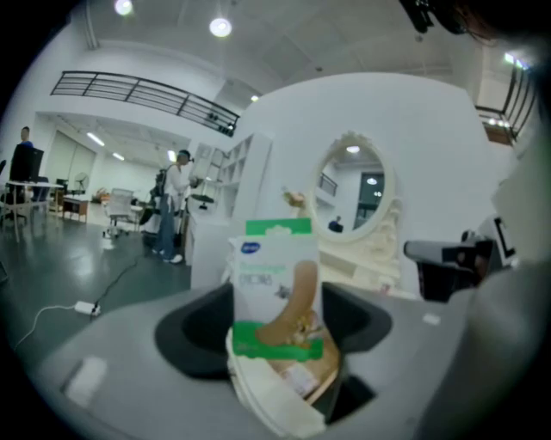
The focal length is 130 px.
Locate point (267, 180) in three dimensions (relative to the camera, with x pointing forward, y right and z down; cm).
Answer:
(138.6, -10.1, -44.3)

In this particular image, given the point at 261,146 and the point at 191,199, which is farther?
the point at 191,199

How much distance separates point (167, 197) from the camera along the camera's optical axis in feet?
4.954

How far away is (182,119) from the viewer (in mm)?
2148

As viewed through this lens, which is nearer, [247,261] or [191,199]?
[247,261]

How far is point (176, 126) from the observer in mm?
2114

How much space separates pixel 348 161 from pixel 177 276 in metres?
2.035

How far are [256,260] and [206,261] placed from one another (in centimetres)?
137.3

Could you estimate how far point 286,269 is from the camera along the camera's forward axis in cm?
8.2

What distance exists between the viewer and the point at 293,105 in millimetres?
1299

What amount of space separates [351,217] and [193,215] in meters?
1.658

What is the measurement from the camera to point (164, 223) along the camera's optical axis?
1.525 metres

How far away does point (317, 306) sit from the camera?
0.075 metres

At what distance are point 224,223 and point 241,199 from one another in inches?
12.57

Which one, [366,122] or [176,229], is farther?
[176,229]

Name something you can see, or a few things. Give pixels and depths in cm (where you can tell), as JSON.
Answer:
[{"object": "packet", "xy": [276, 289], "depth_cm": 7.7}, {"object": "wooden drawer", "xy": [301, 381]}]

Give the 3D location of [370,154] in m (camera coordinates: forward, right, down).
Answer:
(0.601, 0.539, -0.380)

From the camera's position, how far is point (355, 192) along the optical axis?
27.19 inches
